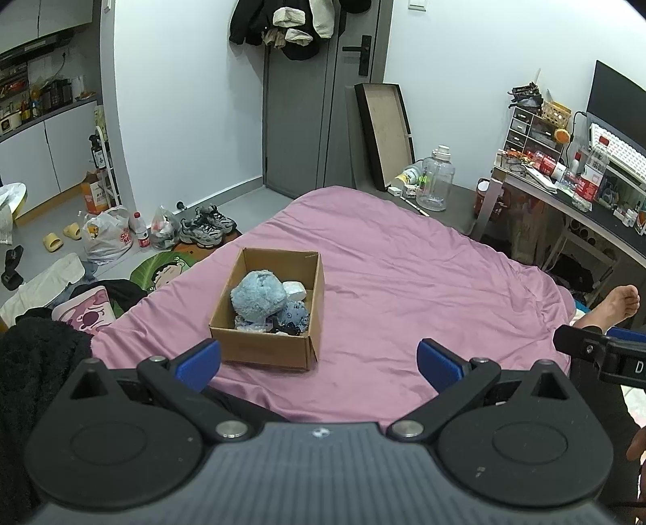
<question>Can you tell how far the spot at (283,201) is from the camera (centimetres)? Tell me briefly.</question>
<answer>Maybe 187.6 cm.</answer>
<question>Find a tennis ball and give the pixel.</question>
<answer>I don't see the tennis ball anywhere in the frame.</answer>
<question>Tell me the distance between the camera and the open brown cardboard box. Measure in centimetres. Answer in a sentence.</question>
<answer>It's about 43.3 cm away.</answer>
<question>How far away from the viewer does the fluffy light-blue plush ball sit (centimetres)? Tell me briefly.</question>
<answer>Approximately 47.1 cm.</answer>
